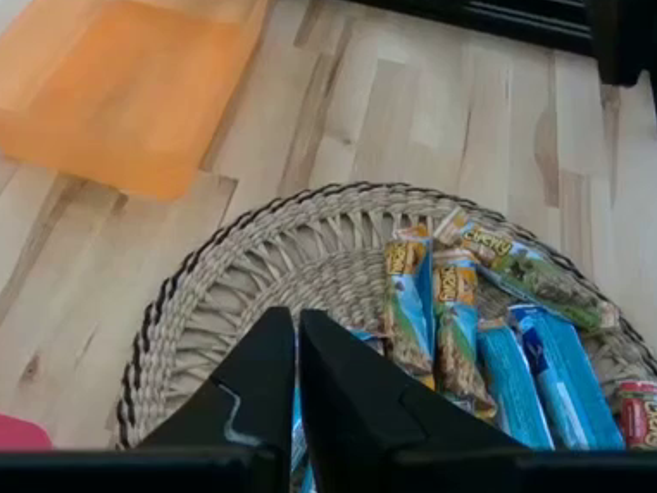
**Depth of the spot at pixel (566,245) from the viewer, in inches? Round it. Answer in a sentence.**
Relative to the camera, the spot at pixel (566,245) sits at a depth of 19 inches.

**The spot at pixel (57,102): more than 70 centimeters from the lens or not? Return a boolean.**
False

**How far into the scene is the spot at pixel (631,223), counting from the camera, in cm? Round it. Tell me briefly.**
The depth of the spot at pixel (631,223) is 51 centimeters.

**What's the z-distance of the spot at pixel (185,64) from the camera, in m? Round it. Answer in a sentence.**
Along the camera's viewing axis, the spot at pixel (185,64) is 0.52 meters out.

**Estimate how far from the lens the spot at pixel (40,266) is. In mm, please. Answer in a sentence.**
The distance from the camera to the spot at pixel (40,266) is 381 millimeters.

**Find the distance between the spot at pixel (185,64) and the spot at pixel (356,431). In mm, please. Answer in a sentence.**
Between the spot at pixel (185,64) and the spot at pixel (356,431), the distance is 509 millimeters.

